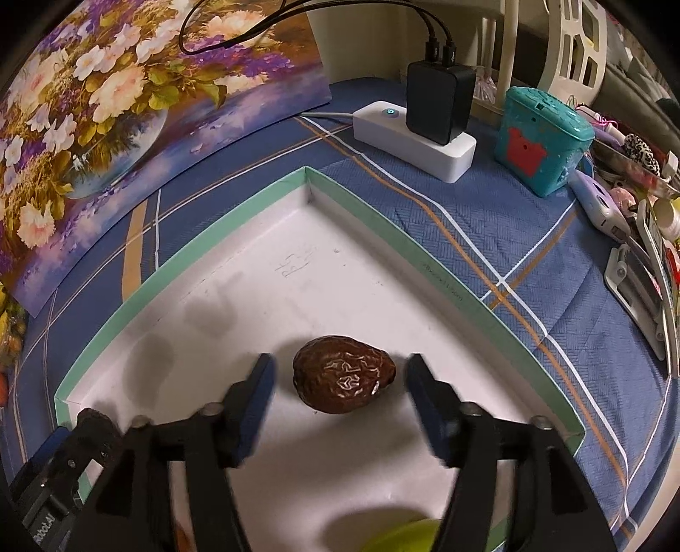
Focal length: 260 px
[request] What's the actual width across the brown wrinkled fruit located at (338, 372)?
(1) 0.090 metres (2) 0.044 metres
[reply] (2) 0.044 metres
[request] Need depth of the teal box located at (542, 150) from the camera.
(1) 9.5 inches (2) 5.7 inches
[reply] (2) 5.7 inches
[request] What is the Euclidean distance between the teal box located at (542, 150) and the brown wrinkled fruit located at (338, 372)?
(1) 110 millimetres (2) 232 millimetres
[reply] (2) 232 millimetres
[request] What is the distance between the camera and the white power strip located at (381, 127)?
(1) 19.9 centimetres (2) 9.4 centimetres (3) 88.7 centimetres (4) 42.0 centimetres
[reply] (1) 19.9 centimetres
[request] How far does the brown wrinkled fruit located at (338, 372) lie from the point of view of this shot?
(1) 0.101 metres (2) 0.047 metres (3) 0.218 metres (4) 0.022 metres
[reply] (1) 0.101 metres
